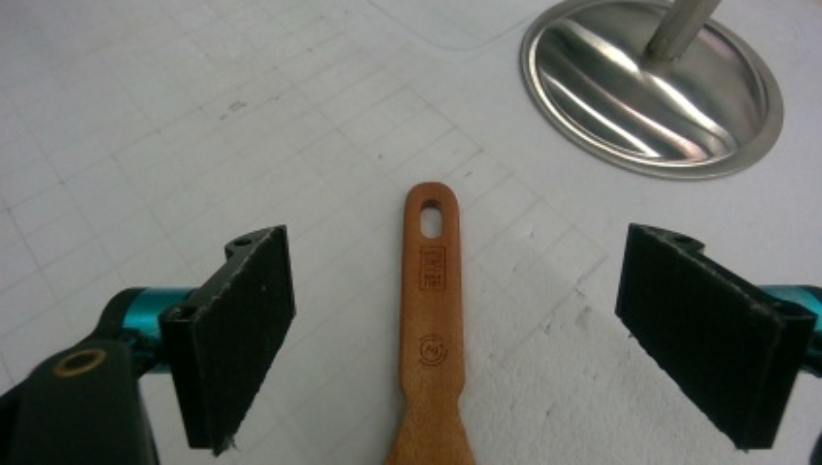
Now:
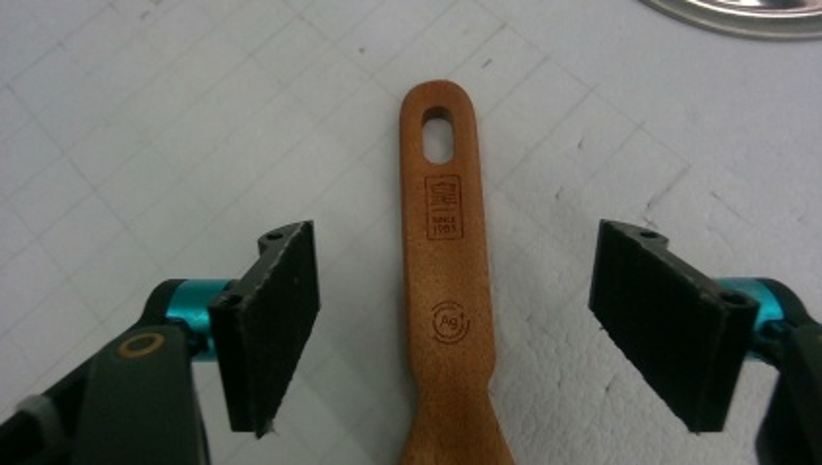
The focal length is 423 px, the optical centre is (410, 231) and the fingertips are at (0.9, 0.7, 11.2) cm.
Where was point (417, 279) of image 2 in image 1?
[410, 317]
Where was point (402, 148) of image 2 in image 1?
[405, 225]
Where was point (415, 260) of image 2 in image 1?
[410, 303]
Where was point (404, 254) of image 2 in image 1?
[401, 299]
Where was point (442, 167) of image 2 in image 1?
[433, 240]
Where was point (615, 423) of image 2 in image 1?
[553, 440]
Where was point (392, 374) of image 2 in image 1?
[384, 391]
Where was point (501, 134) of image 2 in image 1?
[476, 223]
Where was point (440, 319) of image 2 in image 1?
[425, 347]
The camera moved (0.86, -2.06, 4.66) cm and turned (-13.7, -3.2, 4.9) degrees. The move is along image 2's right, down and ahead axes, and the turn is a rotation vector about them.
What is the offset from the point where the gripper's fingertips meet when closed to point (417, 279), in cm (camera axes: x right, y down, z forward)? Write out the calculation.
In image 1: (410, 317)
Lens distortion: small
With the camera's turn undone = (410, 317) rotated by (13.7, 3.2, -4.9) degrees = (436, 214)
Disparity in y = 214 - 279 = -65 px
Pixels from centre = 214 - 231 = -17 px
Depth = (focal length * move down - pixels from centre * move ahead) / disparity = (423 * (-2.06) - (-17) * 4.66) / (-65) = (-871.38 - (-79.22)) / (-65) = -792.16 / (-65) = 12.2 cm
Right of the camera = (x - centre x) * depth / focal length = (417 - 410) * 12.2 / 423 = 0.2 cm
Down from the camera = (y - centre y) * depth / focal length = (279 - 231) * 12.2 / 423 = 1.4 cm
From the fingertips = (right, down, depth) - fingertips = (0.2, 1.4, 12.2) - (0.9, 0.7, 11.2) = (-0.7, 0.7, 1.0) cm
Between the fingers? maybe
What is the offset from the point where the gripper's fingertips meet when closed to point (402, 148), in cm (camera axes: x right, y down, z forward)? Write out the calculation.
In image 1: (405, 225)
Lens distortion: small
With the camera's turn undone = (405, 225) rotated by (13.7, 3.2, -4.9) degrees = (424, 121)
Disparity in y = 121 - 148 = -27 px
Pixels from centre = 121 - 231 = -110 px
Depth = (focal length * move down - pixels from centre * move ahead) / disparity = (423 * (-2.06) - (-110) * 4.66) / (-27) = (-871.38 - (-512.6)) / (-27) = -358.78 / (-27) = 13.3 cm
Right of the camera = (x - centre x) * depth / focal length = (402 - 410) * 13.3 / 423 = -0.3 cm
Down from the camera = (y - centre y) * depth / focal length = (148 - 231) * 13.3 / 423 = -2.6 cm
From the fingertips = (right, down, depth) - fingertips = (-0.3, -2.6, 13.3) - (0.9, 0.7, 11.2) = (-1.2, -3.3, 2.1) cm
Between the fingers? no
